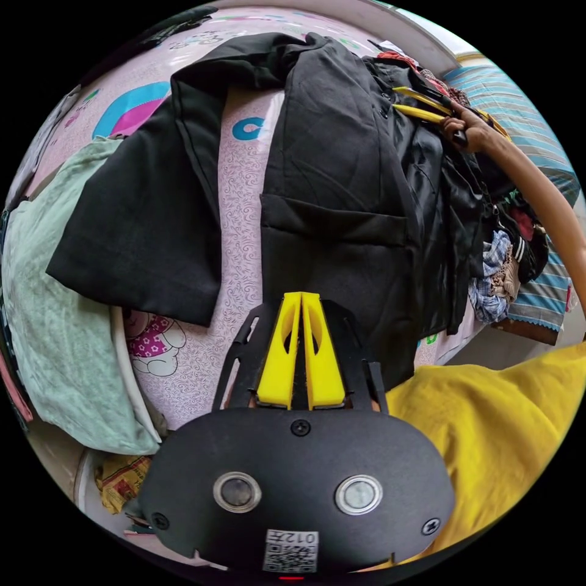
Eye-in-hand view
[INFO] farther object (the surface at <442, 258> | the surface at <305, 202>): The surface at <442, 258>
[INFO] nearest pick (the surface at <229, 321>, the surface at <373, 296>): The surface at <229, 321>
[INFO] estimated depth of the surface at <149, 277>: 5.0 inches
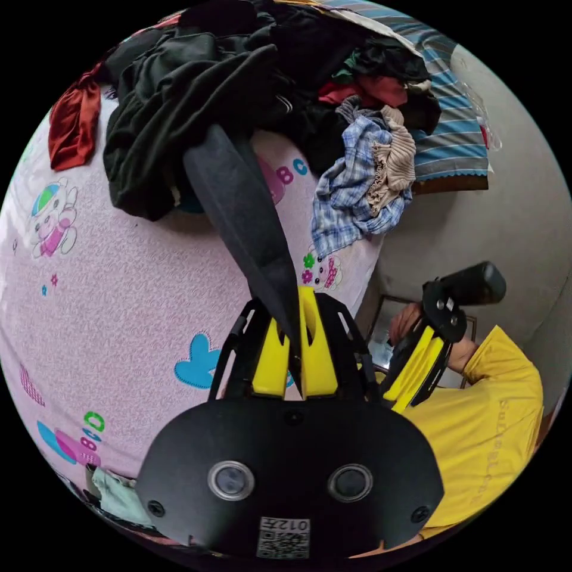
[INFO] farther object (the surface at <421, 246> | the surface at <340, 275>): The surface at <421, 246>
[INFO] nearest pick (the surface at <407, 263>, the surface at <332, 269>): The surface at <332, 269>
[INFO] estimated depth of the surface at <220, 302>: 10.1 inches
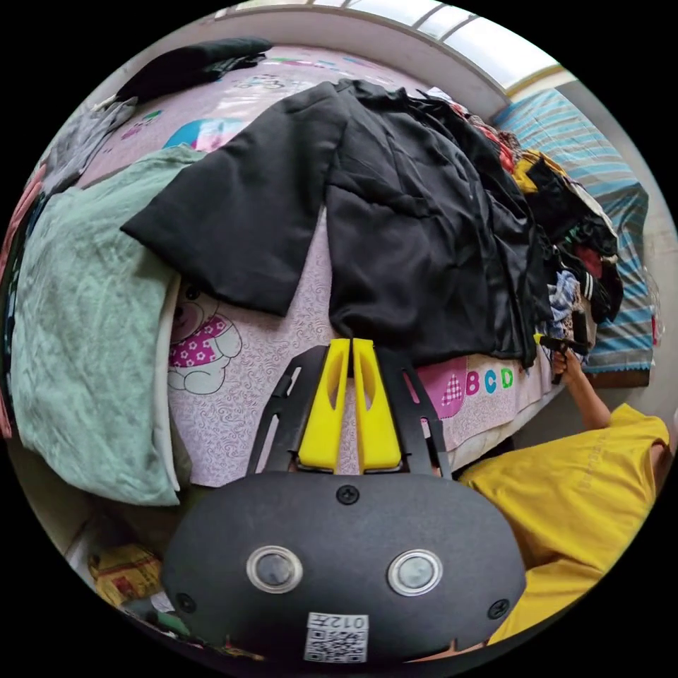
[INFO] farther object (the surface at <376, 174> | the surface at <200, 238>): The surface at <376, 174>
[INFO] nearest pick (the surface at <253, 335>, the surface at <310, 417>): The surface at <310, 417>
[INFO] estimated depth of the surface at <272, 359>: 7.4 inches
